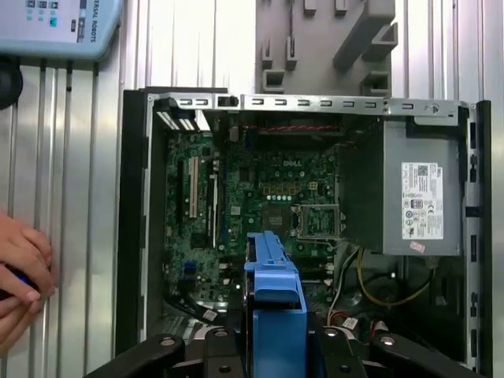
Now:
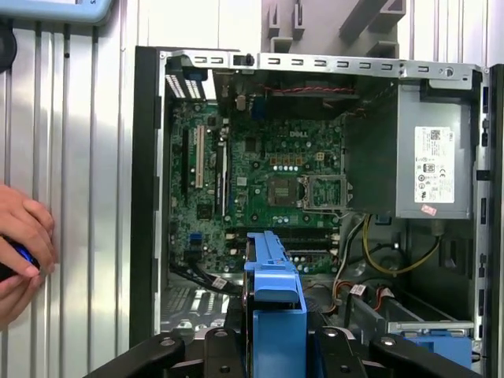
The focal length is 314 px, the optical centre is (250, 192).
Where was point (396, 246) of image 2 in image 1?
[393, 275]
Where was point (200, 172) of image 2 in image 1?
[194, 202]
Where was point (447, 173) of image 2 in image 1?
[436, 209]
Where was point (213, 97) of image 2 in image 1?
[207, 128]
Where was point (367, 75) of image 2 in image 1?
[351, 113]
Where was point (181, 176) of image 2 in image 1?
[176, 206]
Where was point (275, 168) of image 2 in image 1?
[268, 197]
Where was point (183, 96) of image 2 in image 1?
[177, 128]
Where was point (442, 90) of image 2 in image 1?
[427, 127]
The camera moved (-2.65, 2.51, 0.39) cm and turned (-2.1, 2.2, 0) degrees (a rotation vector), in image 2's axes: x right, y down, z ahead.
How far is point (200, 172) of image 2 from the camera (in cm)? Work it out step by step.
In image 1: (194, 202)
Lens distortion: small
Corrected for the turn = (194, 202) rotated by (2.1, -2.2, 0) degrees = (181, 191)
Parallax in x = 181 - 200 = -19 px
Pixels from centre = 181 - 250 = -69 px
Depth = (focal length * move right - pixels from centre * move ahead) / parallax = (314 * (-2.65) - (-69) * 0.39) / (-19) = (-832.1 - (-26.91)) / (-19) = -805.19 / (-19) = 42.4 cm
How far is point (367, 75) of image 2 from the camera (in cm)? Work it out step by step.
In image 1: (351, 113)
Lens distortion: small
Corrected for the turn = (351, 113) rotated by (2.1, -2.2, 0) degrees = (339, 102)
Parallax in x = 339 - 367 = -28 px
Pixels from centre = 339 - 250 = 89 px
Depth = (focal length * move right - pixels from centre * move ahead) / parallax = (314 * (-2.65) - 89 * 0.39) / (-28) = (-832.1 - 34.71) / (-28) = -866.81 / (-28) = 31.0 cm
